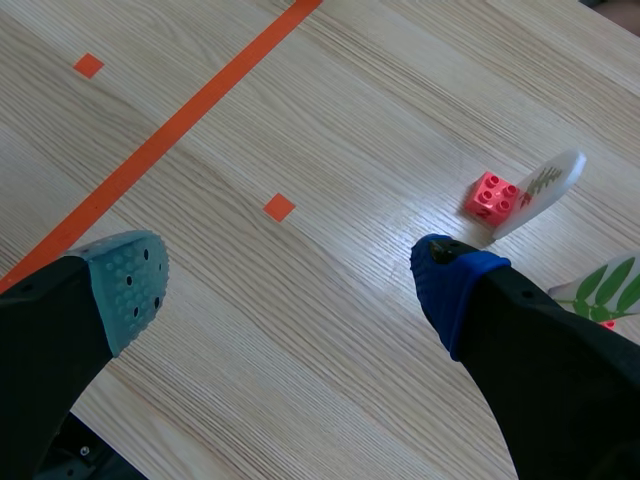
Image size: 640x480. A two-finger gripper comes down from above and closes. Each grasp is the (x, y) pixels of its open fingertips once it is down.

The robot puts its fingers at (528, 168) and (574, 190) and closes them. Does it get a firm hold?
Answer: Yes

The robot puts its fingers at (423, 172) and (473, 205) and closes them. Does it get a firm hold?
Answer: No

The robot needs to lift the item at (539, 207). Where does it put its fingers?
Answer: [[530, 154], [561, 222]]

